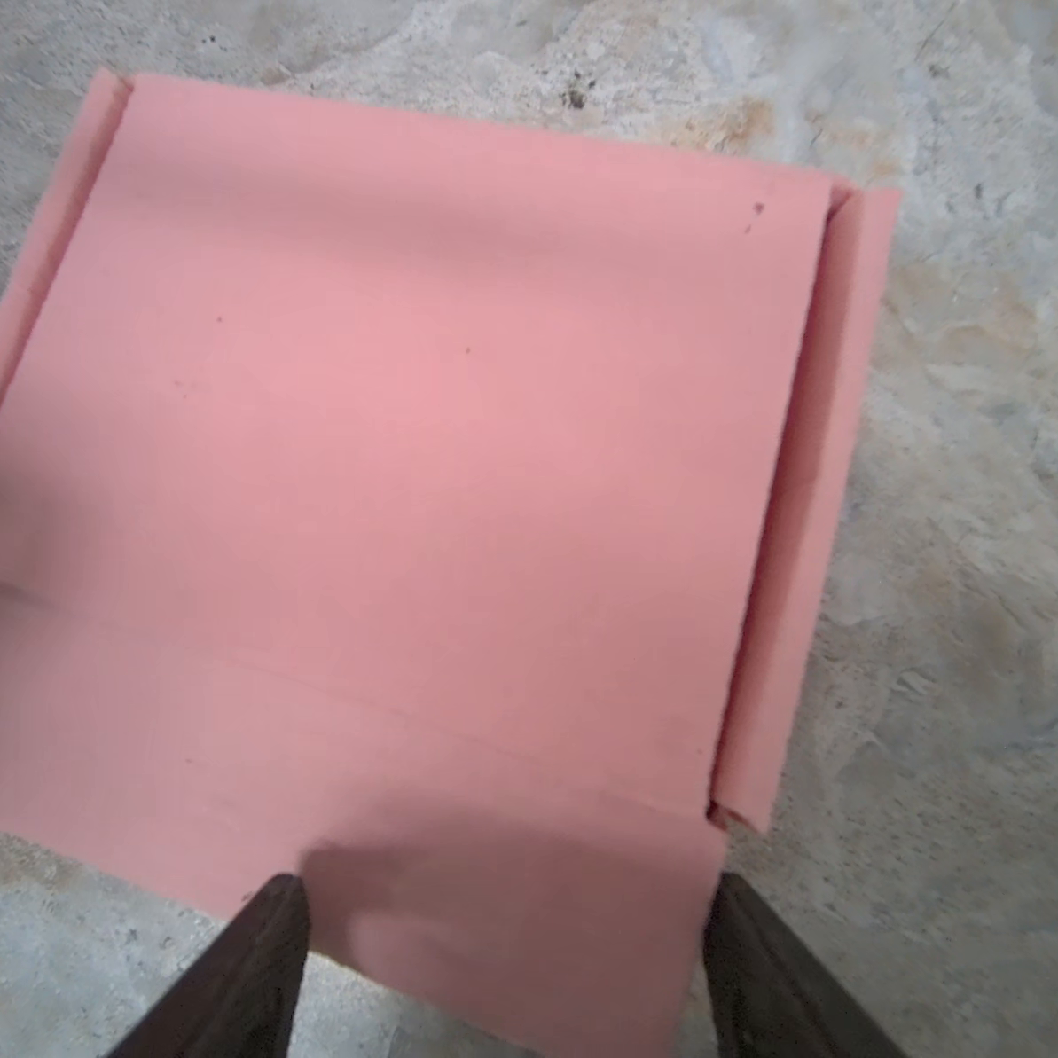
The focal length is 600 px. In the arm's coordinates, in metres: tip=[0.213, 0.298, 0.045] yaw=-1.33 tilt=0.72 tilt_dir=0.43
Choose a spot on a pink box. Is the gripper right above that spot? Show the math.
Pink box: pixel (380, 509)
Spot straight below the gripper: (486, 909)
Offset right in the image ≈ -0.017 m
Offset up in the image ≈ 0.060 m
Image right, in the arm's axes = (cos(yaw), sin(yaw)) = (cos(-1.33), sin(-1.33)) = (0.238, -0.971)
Image up, in the arm's axes = (-sin(yaw), cos(yaw)) = (0.971, 0.238)
Move = offset right × image right + offset up × image up = -0.017 × (0.238, -0.971) + 0.060 × (0.971, 0.238) = (0.054, 0.031) m
New position = tip + move = (0.213, 0.298) + (0.054, 0.031) = (0.267, 0.329) m
Length of the move = √(0.054² + 0.031²) = 0.062 m
Lined up (within 0.02 m)? 0.062 ≥ 0.02, so no
